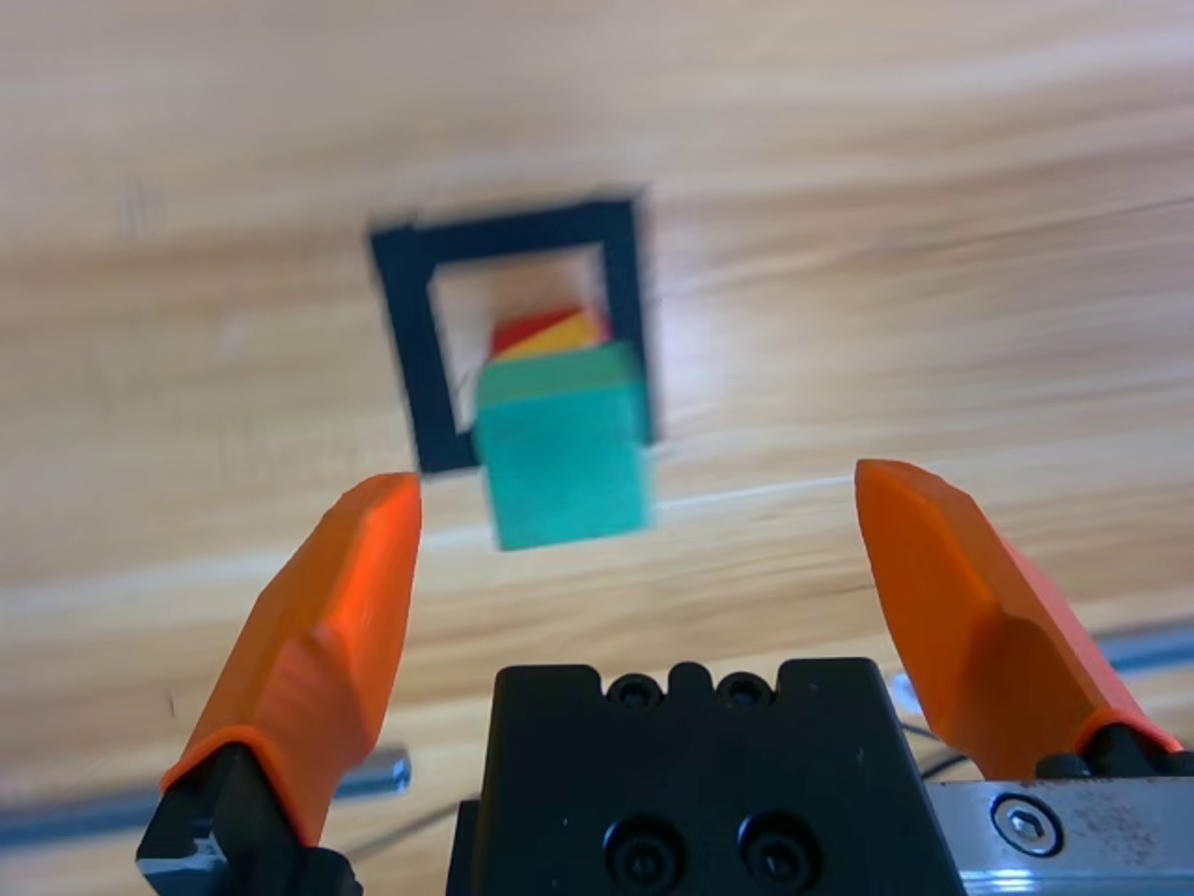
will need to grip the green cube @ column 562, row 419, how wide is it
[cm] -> 4.1
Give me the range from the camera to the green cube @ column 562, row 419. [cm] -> 17.8
